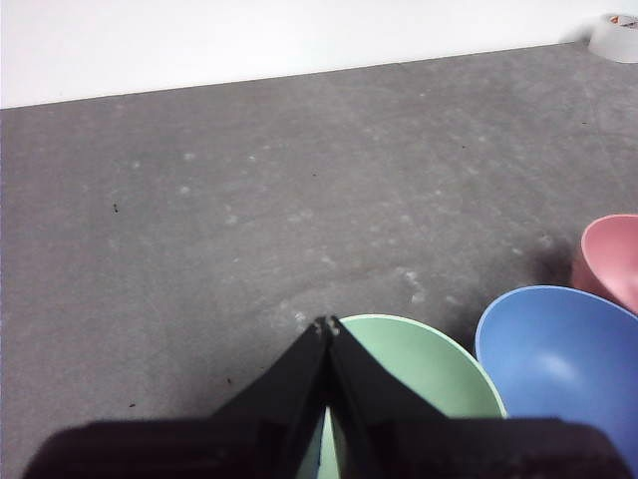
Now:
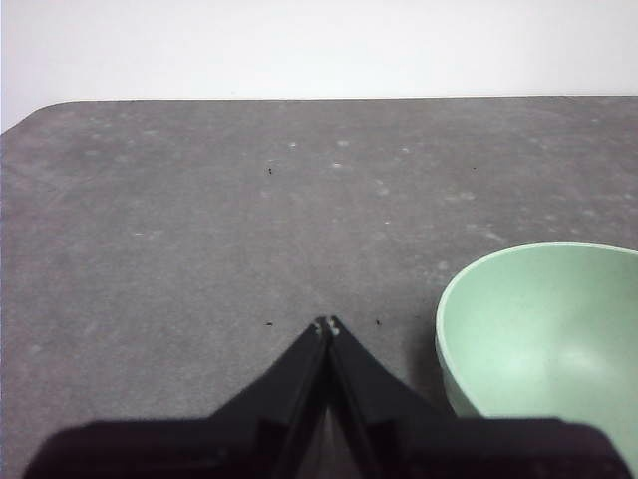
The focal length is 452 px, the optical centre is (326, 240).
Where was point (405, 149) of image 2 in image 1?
[252, 157]
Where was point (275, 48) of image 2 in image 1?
[99, 42]
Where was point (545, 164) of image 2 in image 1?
[375, 161]
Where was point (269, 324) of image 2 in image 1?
[132, 406]
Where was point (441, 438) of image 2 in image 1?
on the gripper
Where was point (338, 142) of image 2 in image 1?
[184, 155]
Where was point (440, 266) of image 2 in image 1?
[281, 306]
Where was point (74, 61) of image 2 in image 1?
out of view
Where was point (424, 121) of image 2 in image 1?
[269, 114]
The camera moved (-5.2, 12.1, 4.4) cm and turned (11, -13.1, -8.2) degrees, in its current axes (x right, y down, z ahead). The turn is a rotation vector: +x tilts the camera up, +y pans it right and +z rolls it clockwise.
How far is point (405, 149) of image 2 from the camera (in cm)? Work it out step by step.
Same point in image 1: (252, 157)
Lens distortion: small
Corrected for the turn = (252, 157) rotated by (-11, 13.1, 8.2) degrees = (362, 243)
Shift in y = 243 - 149 = 94 px
Pixels from centre = 243 - 240 = 3 px
Depth = (focal length × move down - pixels from centre × move ahead) / shift = (452 × 12.1 - 3 × 4.4) / 94 = (5469.2 - 13.2) / 94 = 5456 / 94 = 58.0 cm
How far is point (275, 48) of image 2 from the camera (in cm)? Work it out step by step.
Same point in image 1: (99, 42)
Lens distortion: small
Corrected for the turn = (99, 42) rotated by (-11, 13.1, 8.2) degrees = (247, 130)
Shift in y = 130 - 48 = 82 px
Pixels from centre = 130 - 240 = -110 px
Depth = (focal length × move down - pixels from centre × move ahead) / shift = (452 × 12.1 - (-110) × 4.4) / 82 = (5469.2 - (-484)) / 82 = 5953.2 / 82 = 72.6 cm
